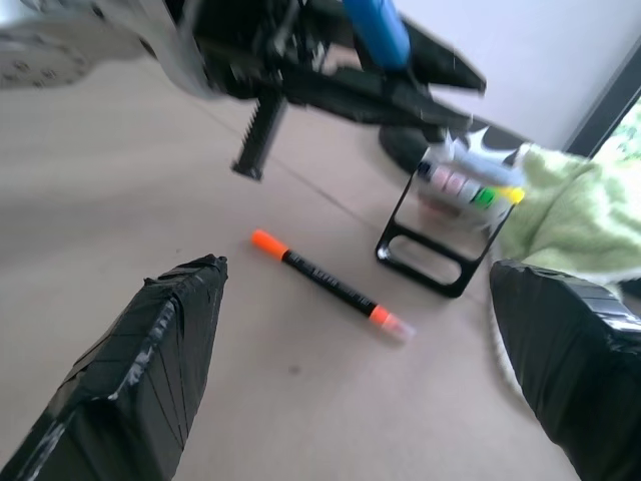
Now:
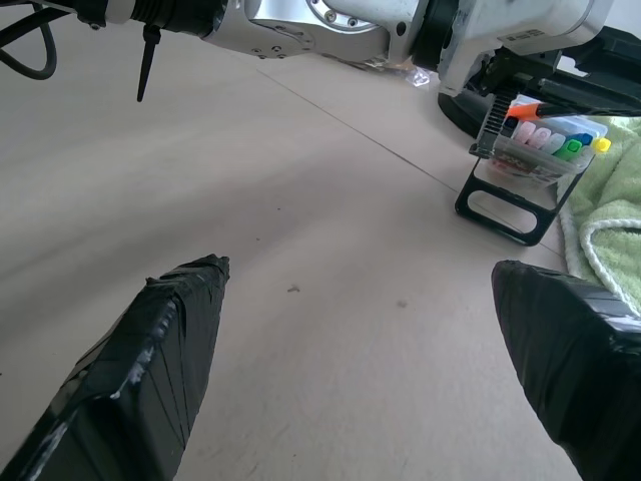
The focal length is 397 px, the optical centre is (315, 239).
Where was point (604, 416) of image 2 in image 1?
on the gripper
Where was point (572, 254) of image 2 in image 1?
hidden
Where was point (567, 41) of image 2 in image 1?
moved
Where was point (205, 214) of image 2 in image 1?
[81, 262]
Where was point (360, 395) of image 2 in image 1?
out of view
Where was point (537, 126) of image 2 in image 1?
[450, 173]
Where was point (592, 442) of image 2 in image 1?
on the gripper
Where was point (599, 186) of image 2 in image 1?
[531, 232]
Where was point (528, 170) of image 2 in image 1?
[451, 217]
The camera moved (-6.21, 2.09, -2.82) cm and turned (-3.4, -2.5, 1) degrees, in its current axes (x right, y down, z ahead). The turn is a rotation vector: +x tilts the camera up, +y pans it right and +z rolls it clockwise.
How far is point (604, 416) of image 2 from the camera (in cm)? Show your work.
Same point in image 1: it moves with the camera, so can't triangulate
Estimated depth ≈ 6.1 cm
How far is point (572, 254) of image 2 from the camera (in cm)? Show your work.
Same point in image 1: hidden, so can't triangulate
Estimated depth ≈ 33.9 cm
